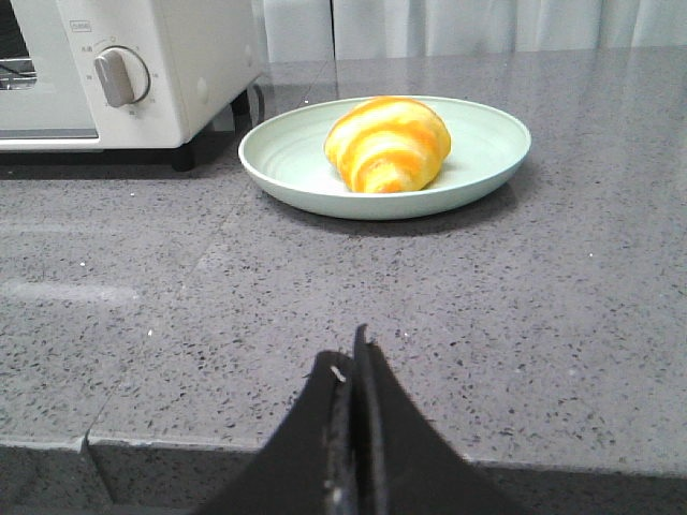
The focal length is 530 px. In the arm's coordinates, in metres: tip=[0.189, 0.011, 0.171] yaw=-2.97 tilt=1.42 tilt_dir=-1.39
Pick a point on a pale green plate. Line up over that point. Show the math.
Pale green plate: at (280, 152)
Spot straight below the gripper: below the image
Gap right in the image ≈ -0.053 m
Gap up in the image ≈ 0.296 m
Image right, in the arm's axes = (cos(yaw), sin(yaw)) = (cos(-2.97), sin(-2.97)) = (-0.985, -0.171)
Image up, in the arm's axes = (-sin(yaw), cos(yaw)) = (0.171, -0.985)
Move = gap right × image right + gap up × image up = -0.053 × (-0.985, -0.171) + 0.296 × (0.171, -0.985) = (0.103, -0.282) m
New position = tip + move = (0.189, 0.011) + (0.103, -0.282) = (0.292, -0.271) m
Length of the move = √(0.103² + (-0.282)²) = 0.300 m
Lined up already (within 0.02 m)? 0.300 ≥ 0.02, so no
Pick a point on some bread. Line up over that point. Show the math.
Bread: at (388, 147)
Spot straight below the gripper: below the image
Gap right in the image ≈ 0.023 m
Gap up in the image ≈ 0.220 m
Image right, in the arm's axes = (cos(yaw), sin(yaw)) = (cos(-2.97), sin(-2.97)) = (-0.985, -0.171)
Image up, in the arm's axes = (-sin(yaw), cos(yaw)) = (0.171, -0.985)
Move = gap right × image right + gap up × image up = 0.023 × (-0.985, -0.171) + 0.220 × (0.171, -0.985) = (0.015, -0.221) m
New position = tip + move = (0.189, 0.011) + (0.015, -0.221) = (0.204, -0.210) m
Length of the move = √(0.015² + (-0.221)²) = 0.222 m
Lined up already (within 0.02 m)? 0.222 ≥ 0.02, so no
